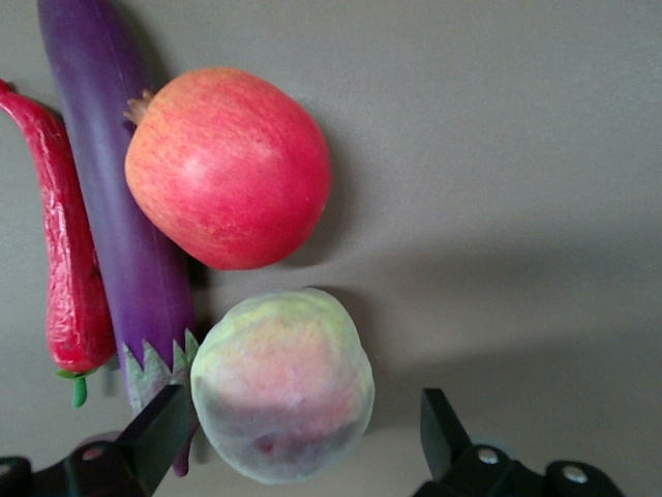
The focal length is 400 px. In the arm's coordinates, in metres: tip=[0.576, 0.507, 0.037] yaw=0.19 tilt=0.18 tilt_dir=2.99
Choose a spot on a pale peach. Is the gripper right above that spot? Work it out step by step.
Pale peach: at (284, 398)
Going straight down, the gripper lands at: (307, 395)
Offset right in the picture: about -0.003 m
Offset up in the picture: about 0.009 m
Picture right, in the arm's axes = (cos(yaw), sin(yaw)) = (cos(0.19), sin(0.19)) = (0.982, 0.189)
Picture up, in the arm's axes = (-sin(yaw), cos(yaw)) = (-0.189, 0.982)
Move = offset right * picture right + offset up * picture up = -0.003 * (0.982, 0.189) + 0.009 * (-0.189, 0.982) = (-0.005, 0.008) m
Target = tip + move = (0.576, 0.507) + (-0.005, 0.008) = (0.571, 0.515) m
Distance to move = sqrt((-0.005)^2 + 0.008^2) = 0.009 m
Lined up (within 0.02 m)? 0.009 < 0.02, so yes
